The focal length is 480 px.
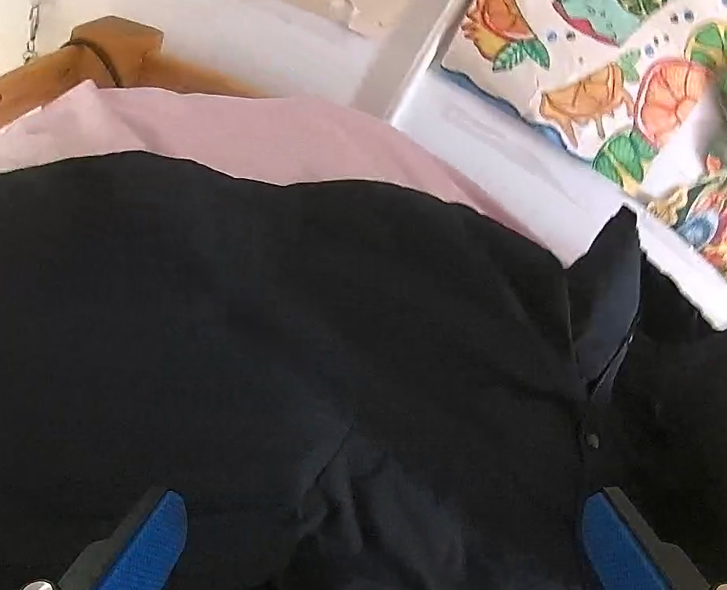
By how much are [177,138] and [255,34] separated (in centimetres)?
25.4

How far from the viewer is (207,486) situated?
6.62 inches

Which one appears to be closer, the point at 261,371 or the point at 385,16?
the point at 261,371

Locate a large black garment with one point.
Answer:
(141, 334)

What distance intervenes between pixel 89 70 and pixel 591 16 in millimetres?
521

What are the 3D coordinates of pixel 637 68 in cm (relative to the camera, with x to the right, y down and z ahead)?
(27.8, -24.5, 40.0)

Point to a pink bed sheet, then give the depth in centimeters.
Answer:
(237,126), 34.0 centimeters

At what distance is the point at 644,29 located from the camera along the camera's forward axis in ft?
1.222

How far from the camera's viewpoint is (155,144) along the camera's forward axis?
302 mm

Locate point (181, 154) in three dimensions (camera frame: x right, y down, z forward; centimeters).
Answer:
(-12.4, -9.9, 30.4)

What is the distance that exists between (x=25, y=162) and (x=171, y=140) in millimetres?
106

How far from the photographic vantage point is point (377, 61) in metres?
0.480

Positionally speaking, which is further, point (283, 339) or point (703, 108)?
point (703, 108)

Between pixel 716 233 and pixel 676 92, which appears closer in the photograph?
pixel 676 92

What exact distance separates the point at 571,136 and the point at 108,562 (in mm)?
532

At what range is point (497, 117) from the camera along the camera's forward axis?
48.5 cm

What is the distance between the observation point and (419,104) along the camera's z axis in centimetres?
49.9

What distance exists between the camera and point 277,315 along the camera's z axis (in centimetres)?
22.9

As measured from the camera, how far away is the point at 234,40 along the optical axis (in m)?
0.493
